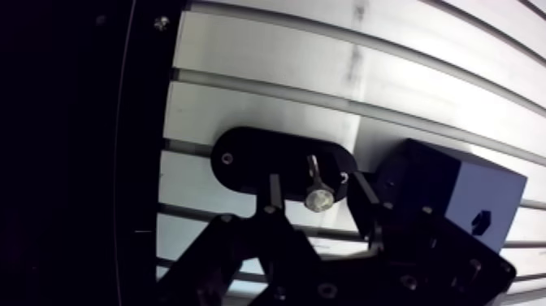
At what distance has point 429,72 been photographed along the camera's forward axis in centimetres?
21.1

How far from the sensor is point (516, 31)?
20.2 centimetres

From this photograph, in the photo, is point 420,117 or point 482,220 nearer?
point 482,220

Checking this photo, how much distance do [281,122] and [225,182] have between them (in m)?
0.057

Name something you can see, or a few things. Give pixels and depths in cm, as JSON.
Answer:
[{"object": "black oval holder", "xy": [260, 159], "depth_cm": 21.0}, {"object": "table", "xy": [268, 64], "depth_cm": 20.6}]

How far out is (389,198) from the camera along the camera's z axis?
8.62 inches

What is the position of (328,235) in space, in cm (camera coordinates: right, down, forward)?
(5.4, 6.4, 24.2)

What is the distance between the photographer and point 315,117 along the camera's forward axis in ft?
0.709

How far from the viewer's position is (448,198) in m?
0.161

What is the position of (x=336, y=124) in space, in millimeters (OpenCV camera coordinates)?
(54, -23, 218)

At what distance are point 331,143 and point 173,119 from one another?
0.112 m

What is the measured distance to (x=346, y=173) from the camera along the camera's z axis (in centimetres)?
20.7

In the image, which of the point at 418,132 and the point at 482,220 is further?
the point at 418,132

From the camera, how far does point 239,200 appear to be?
0.228m

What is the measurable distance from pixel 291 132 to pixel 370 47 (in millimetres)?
86

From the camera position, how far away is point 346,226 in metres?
0.238

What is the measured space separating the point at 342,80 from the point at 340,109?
0.069 feet
